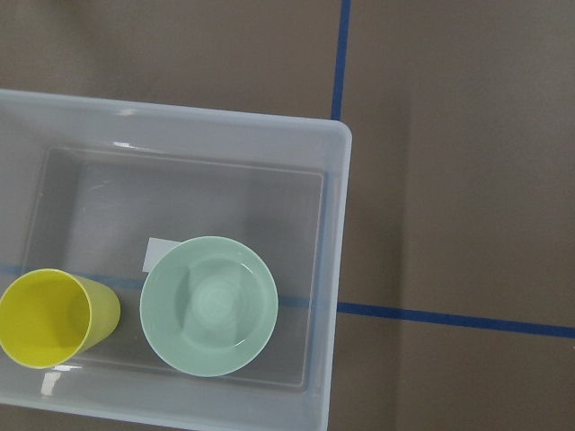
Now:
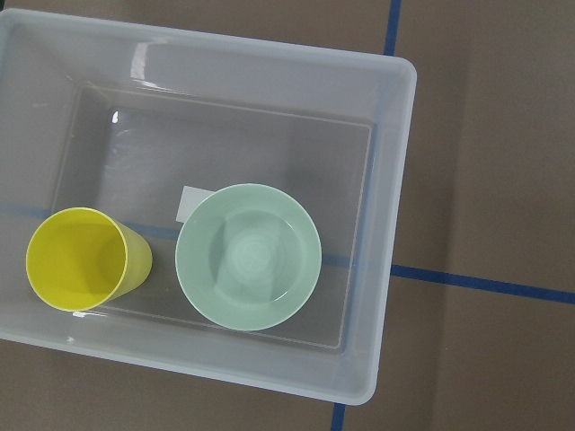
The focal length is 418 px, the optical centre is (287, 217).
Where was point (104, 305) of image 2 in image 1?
[75, 357]
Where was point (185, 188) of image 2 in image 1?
[150, 239]
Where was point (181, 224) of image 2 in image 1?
[146, 275]
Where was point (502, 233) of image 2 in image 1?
[449, 267]
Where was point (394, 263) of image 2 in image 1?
[351, 302]
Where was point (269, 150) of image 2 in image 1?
[229, 200]
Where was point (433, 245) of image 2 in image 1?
[386, 282]
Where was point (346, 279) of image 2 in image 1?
[306, 319]
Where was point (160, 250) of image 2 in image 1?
[128, 299]
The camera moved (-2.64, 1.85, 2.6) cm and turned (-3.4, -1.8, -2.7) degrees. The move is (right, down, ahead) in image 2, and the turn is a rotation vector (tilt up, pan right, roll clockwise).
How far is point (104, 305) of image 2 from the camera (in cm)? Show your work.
In image 1: (75, 357)
Lens distortion: small
With the camera's turn undone = (75, 357) rotated by (3.4, 1.8, 2.7) degrees = (89, 319)
Disparity in x = 89 - 104 = -15 px
Pixels from centre = 89 - 287 = -198 px
Depth = (focal length · move right - pixels from centre · move ahead) / disparity = (418 · (-2.64) - (-198) · 2.6) / (-15) = (-1103.52 - (-514.8)) / (-15) = -588.72 / (-15) = 39.2 cm
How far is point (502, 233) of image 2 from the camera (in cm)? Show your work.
In image 1: (449, 267)
Lens distortion: small
With the camera's turn undone = (449, 267) rotated by (3.4, 1.8, 2.7) degrees = (461, 250)
Disparity in x = 461 - 502 = -41 px
Pixels from centre = 461 - 287 = 174 px
Depth = (focal length · move right - pixels from centre · move ahead) / disparity = (418 · (-2.64) - 174 · 2.6) / (-41) = (-1103.52 - 452.4) / (-41) = -1555.92 / (-41) = 37.9 cm
